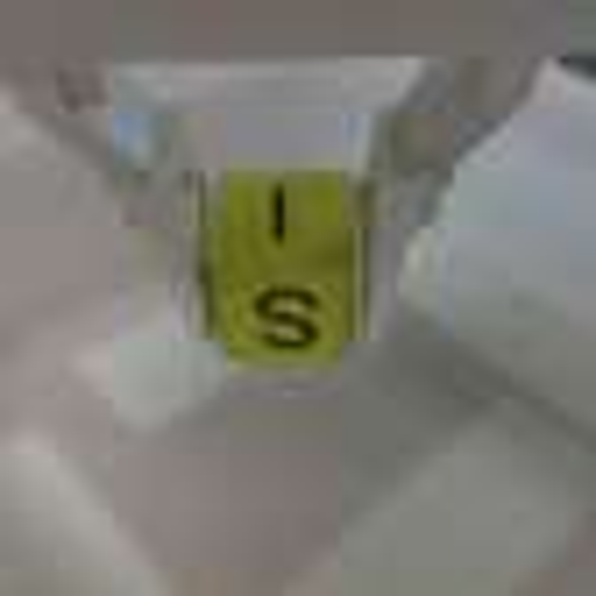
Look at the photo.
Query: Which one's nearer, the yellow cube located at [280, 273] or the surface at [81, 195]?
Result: the yellow cube located at [280, 273]
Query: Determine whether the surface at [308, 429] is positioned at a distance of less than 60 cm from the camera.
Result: yes
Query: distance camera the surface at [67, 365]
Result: 29.2 cm
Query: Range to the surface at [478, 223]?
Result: 31.2 cm
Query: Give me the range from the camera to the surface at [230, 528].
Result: 24.7 cm
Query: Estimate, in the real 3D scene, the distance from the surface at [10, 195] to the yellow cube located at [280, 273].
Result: 15.0 cm
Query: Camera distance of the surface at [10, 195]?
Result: 27.2 cm
